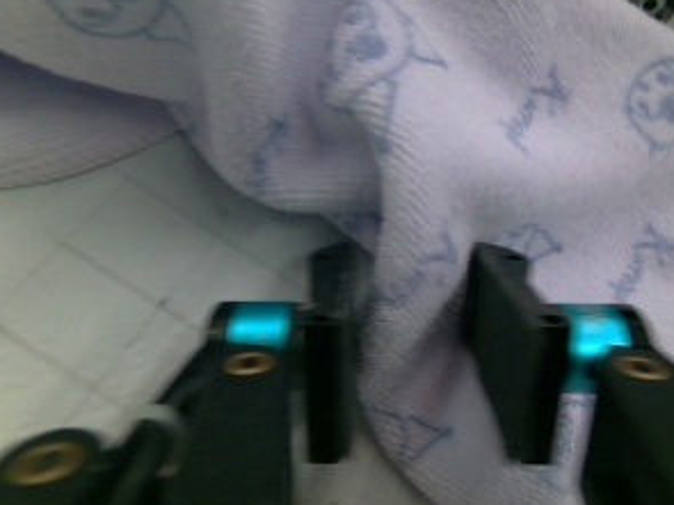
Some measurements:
(1) which one is more distant the spot at x=604, y=323 or the spot at x=321, y=231
Solution: The spot at x=321, y=231
(2) which one is more distant the spot at x=158, y=147 or the spot at x=476, y=419
Solution: The spot at x=158, y=147
(3) At what distance from the camera does the spot at x=97, y=266 appear?
Solution: 10.1 centimetres
(4) Quick one: depth of the spot at x=654, y=277?
Solution: 10.4 centimetres
(5) From this vantage point, how far off is the spot at x=163, y=323?
Solution: 9.9 centimetres
